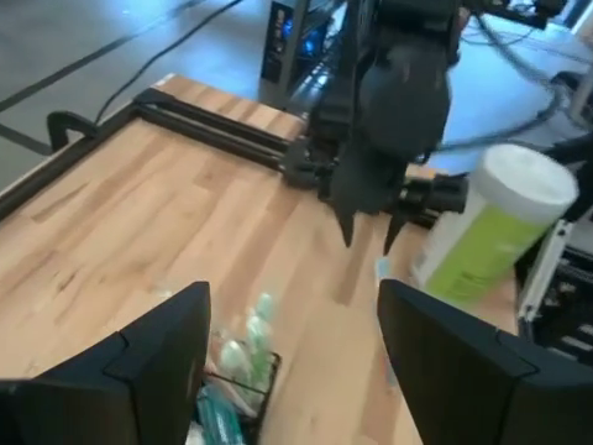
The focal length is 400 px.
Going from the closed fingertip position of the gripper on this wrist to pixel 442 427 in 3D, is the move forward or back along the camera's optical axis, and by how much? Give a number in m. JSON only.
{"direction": "back", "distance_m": 0.030}

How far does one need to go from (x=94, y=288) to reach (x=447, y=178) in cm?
43.5

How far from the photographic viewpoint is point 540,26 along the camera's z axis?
1660 mm

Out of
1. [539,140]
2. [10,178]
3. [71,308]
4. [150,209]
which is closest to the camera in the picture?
[71,308]

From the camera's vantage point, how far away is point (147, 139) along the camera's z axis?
0.718m

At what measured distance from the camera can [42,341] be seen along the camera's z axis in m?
0.432

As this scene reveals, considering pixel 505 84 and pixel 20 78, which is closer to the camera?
pixel 20 78

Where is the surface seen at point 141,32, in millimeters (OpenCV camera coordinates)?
(-1173, -1434, 2932)

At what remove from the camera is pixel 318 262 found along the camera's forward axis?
0.600 metres

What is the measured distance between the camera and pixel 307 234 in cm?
63.6

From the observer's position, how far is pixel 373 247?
647mm

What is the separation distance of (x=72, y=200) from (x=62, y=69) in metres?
2.333

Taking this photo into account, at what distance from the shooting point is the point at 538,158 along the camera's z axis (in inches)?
19.43

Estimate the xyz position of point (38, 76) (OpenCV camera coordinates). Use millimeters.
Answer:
(-1567, -893, 2301)

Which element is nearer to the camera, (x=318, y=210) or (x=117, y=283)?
(x=117, y=283)

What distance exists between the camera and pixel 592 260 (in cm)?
69.9

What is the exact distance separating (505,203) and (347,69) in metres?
0.267

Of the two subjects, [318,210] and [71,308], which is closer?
[71,308]

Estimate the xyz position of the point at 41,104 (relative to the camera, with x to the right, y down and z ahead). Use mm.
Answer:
(-1429, -662, 2120)

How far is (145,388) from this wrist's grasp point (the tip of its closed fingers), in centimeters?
5.7

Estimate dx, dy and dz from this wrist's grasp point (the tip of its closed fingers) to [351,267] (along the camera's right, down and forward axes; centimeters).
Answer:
(8.0, 4.7, 49.8)

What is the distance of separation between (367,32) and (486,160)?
227mm

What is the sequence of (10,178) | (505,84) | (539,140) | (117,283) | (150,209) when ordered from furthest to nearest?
(505,84)
(539,140)
(10,178)
(150,209)
(117,283)

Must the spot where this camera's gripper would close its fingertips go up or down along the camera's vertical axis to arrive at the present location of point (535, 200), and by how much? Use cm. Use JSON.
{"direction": "up", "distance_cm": 4.3}

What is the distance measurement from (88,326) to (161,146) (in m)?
0.367

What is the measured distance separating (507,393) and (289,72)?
7.000ft

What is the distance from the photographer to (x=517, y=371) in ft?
0.206
